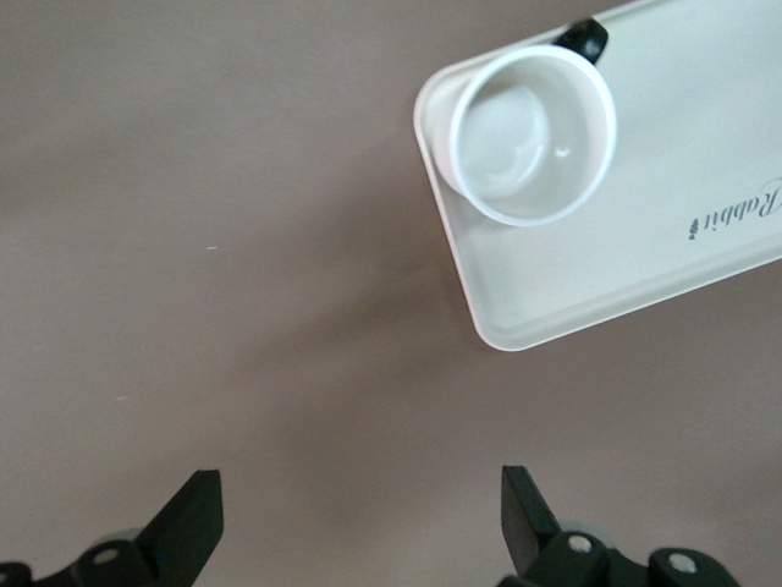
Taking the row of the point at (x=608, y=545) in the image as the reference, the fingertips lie above it.
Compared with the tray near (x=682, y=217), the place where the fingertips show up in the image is lower.
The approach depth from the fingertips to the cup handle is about 13 cm.
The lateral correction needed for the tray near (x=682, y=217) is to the right.
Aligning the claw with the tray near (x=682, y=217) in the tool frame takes 24 cm right and 11 cm up.
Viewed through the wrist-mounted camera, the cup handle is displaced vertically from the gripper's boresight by 20 cm up.
